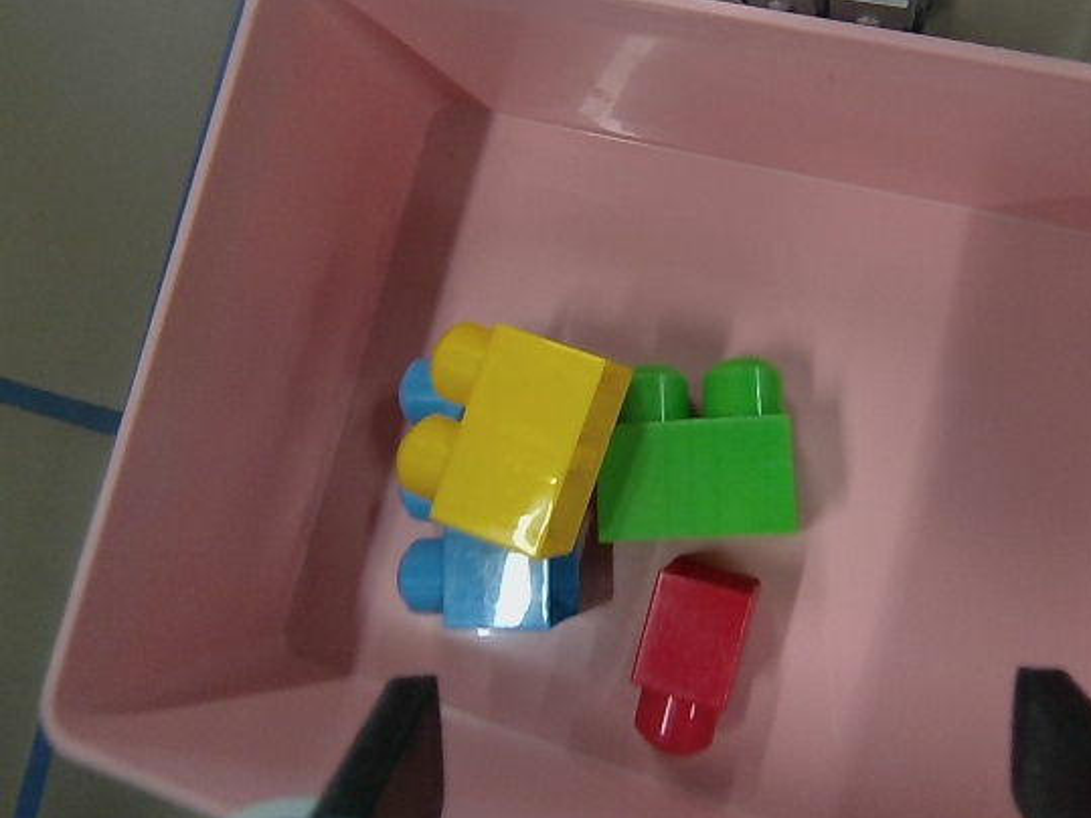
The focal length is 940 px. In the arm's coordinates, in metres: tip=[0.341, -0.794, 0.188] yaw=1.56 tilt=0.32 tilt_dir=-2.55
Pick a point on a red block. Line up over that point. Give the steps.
Red block: at (699, 612)
Spot straight below the gripper: (782, 593)
Error right in the picture ≈ -0.025 m
Error up in the picture ≈ -0.003 m
Picture right, in the arm's axes = (cos(yaw), sin(yaw)) = (cos(1.56), sin(1.56)) = (0.011, 1.000)
Picture up, in the arm's axes = (-sin(yaw), cos(yaw)) = (-1.000, 0.011)
Move = error right × picture right + error up × picture up = -0.025 × (0.011, 1.000) + (-0.003) × (-1.000, 0.011) = (0.003, -0.025) m
Target = tip + move = (0.341, -0.794) + (0.003, -0.025) = (0.344, -0.819) m
Distance to move = √(0.003² + (-0.025)²) = 0.025 m
Already lined up (within 0.02 m)? 0.025 ≥ 0.02, so no
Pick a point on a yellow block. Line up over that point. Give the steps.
Yellow block: at (507, 474)
Spot straight below the gripper: (782, 593)
Error right in the picture ≈ -0.074 m
Error up in the picture ≈ 0.041 m
Picture right, in the arm's axes = (cos(yaw), sin(yaw)) = (cos(1.56), sin(1.56)) = (0.011, 1.000)
Picture up, in the arm's axes = (-sin(yaw), cos(yaw)) = (-1.000, 0.011)
Move = error right × picture right + error up × picture up = -0.074 × (0.011, 1.000) + 0.041 × (-1.000, 0.011) = (-0.042, -0.074) m
Target = tip + move = (0.341, -0.794) + (-0.042, -0.074) = (0.299, -0.868) m
Distance to move = √((-0.042)² + (-0.074)²) = 0.085 m
Already lined up (within 0.02 m)? 0.085 ≥ 0.02, so no
